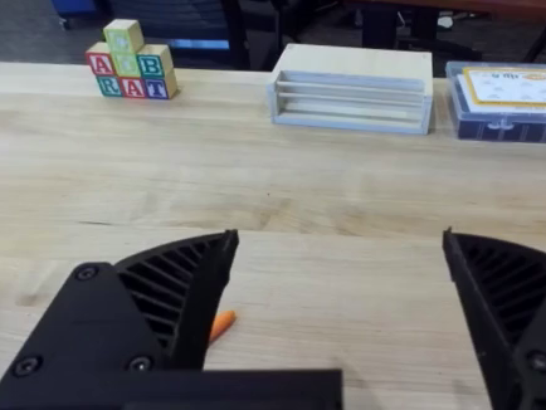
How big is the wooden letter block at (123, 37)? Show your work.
Real size ≈ 3.8 cm
Edge pixels: (123, 19), (123, 52)
Size in pixels = 52 - 19 = 33 px
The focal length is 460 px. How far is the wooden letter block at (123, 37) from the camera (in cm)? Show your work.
Distance from the camera = focal length · real size / size in pixels = 460 · 3.8 / 33 = 53.0 cm
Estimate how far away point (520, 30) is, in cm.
276.8
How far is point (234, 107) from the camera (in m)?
0.571
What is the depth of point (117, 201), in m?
0.434
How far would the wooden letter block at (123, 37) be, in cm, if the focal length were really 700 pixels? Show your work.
Distance from the camera = focal length · real size / size in pixels = 700 · 3.8 / 33 = 80.6 cm
